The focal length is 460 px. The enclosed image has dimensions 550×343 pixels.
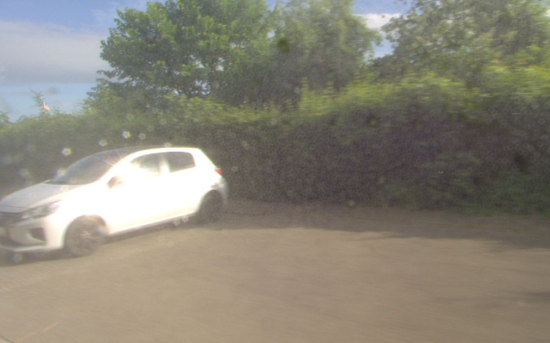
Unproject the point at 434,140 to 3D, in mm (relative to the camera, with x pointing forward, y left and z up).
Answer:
(8393, -3034, 559)

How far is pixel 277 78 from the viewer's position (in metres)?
16.8

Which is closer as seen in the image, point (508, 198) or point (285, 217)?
point (508, 198)

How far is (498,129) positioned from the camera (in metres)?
7.85

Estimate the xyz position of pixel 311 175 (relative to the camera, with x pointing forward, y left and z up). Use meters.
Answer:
(9.99, -0.81, -0.08)

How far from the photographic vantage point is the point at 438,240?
20.1 feet

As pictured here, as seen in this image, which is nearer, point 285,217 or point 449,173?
point 449,173

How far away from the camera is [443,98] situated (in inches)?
343

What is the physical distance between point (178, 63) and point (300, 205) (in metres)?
17.3

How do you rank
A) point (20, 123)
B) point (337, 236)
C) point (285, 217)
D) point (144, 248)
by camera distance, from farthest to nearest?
1. point (20, 123)
2. point (285, 217)
3. point (144, 248)
4. point (337, 236)

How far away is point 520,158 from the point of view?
820cm

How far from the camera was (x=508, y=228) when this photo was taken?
6.42m

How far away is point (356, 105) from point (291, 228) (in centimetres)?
352

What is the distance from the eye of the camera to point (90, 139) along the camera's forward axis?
16.1 m

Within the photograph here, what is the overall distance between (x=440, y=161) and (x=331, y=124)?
2.61 meters

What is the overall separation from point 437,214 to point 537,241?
2324mm

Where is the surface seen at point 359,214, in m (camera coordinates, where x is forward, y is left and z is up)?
(8.40, -1.58, -0.78)

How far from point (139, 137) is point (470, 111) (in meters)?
9.85

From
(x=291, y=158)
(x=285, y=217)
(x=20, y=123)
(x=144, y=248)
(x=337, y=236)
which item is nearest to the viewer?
(x=337, y=236)

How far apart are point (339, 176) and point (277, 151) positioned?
1.74 meters

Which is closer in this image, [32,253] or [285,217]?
[32,253]

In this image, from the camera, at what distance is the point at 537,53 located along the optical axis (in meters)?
10.1

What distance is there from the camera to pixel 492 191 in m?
7.75
